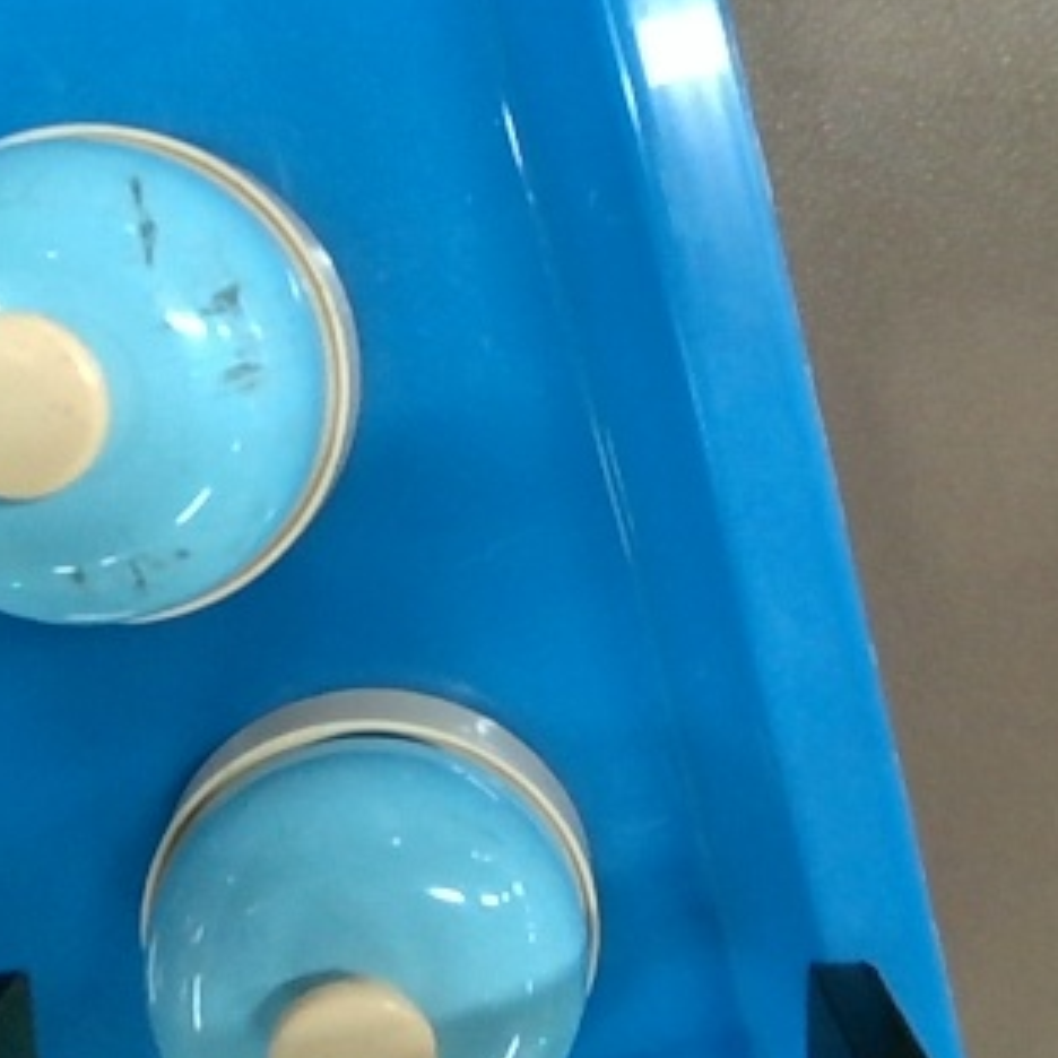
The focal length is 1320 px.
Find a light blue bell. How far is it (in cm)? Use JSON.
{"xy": [371, 934], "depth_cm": 15.9}
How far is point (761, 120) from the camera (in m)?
0.178
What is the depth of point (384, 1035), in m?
0.155
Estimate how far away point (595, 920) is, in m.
0.186
